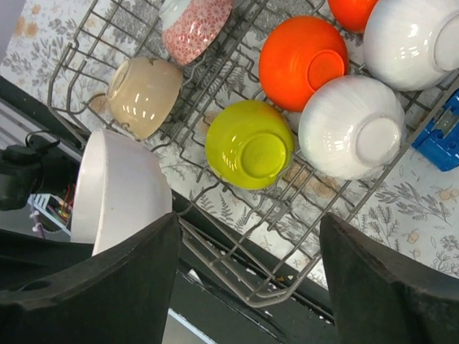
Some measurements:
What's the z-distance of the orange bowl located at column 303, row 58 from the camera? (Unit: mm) 372 millimetres
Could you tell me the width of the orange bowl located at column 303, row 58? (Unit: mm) 102 millimetres
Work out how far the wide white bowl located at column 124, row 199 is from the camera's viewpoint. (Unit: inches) 8.3 inches
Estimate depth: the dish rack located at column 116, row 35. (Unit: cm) 58.1 centimetres
